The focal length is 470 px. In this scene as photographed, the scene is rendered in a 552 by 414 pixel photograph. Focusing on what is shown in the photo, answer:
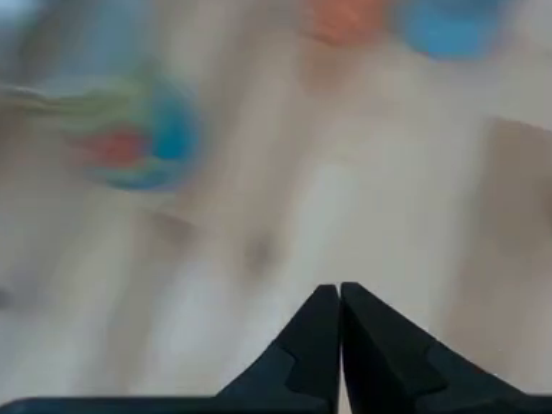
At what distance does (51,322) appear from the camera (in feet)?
0.818

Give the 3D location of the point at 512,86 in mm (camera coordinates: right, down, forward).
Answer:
(141, -71, 273)

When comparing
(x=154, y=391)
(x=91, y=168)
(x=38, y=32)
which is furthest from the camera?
(x=91, y=168)

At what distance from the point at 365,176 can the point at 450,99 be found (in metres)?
0.071

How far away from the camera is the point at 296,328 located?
0.260ft

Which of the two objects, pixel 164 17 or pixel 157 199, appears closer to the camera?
pixel 157 199

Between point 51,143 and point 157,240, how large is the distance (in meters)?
0.093

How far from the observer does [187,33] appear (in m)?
0.304

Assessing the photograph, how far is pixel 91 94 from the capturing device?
0.185 metres

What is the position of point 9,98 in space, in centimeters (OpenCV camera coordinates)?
(-16.6, -6.8, 29.8)

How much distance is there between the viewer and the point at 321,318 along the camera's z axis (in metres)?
0.083

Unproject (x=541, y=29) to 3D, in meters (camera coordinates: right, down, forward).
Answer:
(0.165, -0.110, 0.284)

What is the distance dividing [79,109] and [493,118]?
0.220m

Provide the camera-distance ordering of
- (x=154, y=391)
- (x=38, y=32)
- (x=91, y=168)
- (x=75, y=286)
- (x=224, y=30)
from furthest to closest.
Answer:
(x=224, y=30)
(x=91, y=168)
(x=75, y=286)
(x=154, y=391)
(x=38, y=32)

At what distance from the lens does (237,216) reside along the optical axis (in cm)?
26.1

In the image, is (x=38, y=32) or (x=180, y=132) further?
(x=180, y=132)

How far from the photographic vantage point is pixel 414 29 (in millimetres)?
290

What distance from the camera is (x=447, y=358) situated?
6.6 cm

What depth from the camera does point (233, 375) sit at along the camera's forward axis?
233 mm

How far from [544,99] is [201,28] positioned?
0.704ft

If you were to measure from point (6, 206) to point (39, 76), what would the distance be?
0.124m

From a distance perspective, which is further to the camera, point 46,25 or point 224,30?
point 224,30

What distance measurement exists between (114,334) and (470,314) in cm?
18.6
